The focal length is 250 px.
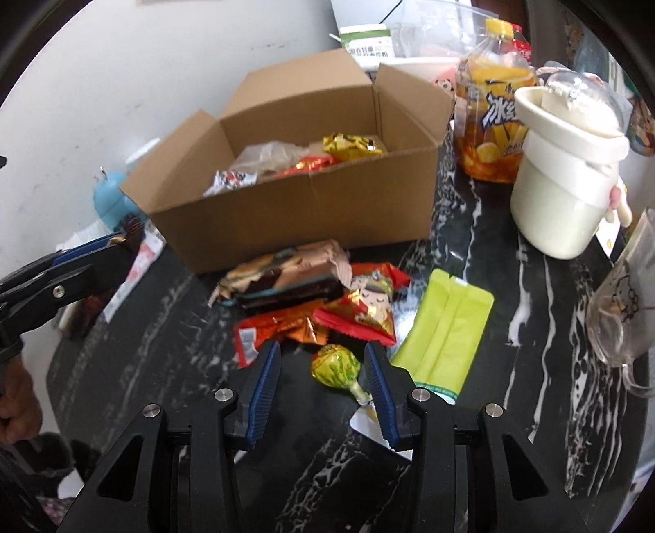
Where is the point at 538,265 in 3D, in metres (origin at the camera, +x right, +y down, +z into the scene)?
(0.194, -0.013, 0.163)

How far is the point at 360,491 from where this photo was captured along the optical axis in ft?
0.355

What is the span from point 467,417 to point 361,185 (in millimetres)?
143

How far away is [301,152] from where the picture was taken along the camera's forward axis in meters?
0.335

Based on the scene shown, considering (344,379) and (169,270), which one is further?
(169,270)

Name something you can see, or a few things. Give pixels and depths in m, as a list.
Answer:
- green-wrapped lollipop (336, 367): 0.135 m

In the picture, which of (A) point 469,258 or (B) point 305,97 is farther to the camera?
(B) point 305,97

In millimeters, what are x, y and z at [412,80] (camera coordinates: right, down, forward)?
(81, -178, 163)

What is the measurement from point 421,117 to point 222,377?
0.253m

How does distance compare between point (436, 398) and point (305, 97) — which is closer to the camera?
point (436, 398)

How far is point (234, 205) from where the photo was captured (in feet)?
0.539

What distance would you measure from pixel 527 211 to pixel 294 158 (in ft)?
0.963

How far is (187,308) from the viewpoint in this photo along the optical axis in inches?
8.46

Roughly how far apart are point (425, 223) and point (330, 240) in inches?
3.16

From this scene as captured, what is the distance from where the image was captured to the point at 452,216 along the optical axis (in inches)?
8.47

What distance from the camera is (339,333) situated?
17.3 centimetres

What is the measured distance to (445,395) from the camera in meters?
0.125

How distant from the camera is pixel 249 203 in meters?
0.164
